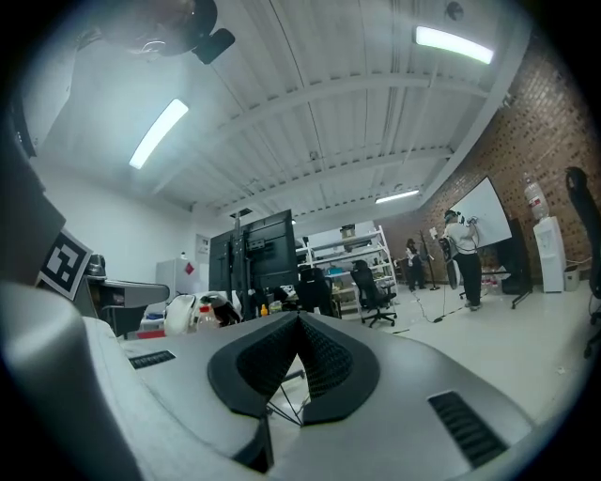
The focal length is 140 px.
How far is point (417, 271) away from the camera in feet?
12.658

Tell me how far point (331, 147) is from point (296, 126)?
761mm

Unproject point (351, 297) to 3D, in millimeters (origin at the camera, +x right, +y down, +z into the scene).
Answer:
(1587, 1731, 4018)

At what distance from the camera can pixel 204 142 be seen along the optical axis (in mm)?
1553

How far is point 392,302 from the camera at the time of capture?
300.8cm

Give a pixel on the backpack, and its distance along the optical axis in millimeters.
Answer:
(183, 316), 615 millimeters

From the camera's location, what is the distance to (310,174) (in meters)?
2.836

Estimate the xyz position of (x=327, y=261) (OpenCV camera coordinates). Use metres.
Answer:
(0.842, 0.641, 4.246)

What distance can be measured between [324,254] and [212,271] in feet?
11.547

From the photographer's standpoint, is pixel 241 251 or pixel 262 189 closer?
pixel 241 251

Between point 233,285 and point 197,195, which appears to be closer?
point 233,285

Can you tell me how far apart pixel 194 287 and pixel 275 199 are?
2.686 metres

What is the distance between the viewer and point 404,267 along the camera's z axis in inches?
161.75

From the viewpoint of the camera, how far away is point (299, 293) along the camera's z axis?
205.2 centimetres

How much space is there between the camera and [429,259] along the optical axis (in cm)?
346.9

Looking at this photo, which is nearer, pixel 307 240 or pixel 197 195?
pixel 197 195

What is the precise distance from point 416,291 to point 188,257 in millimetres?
6236

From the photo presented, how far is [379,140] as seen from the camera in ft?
6.793
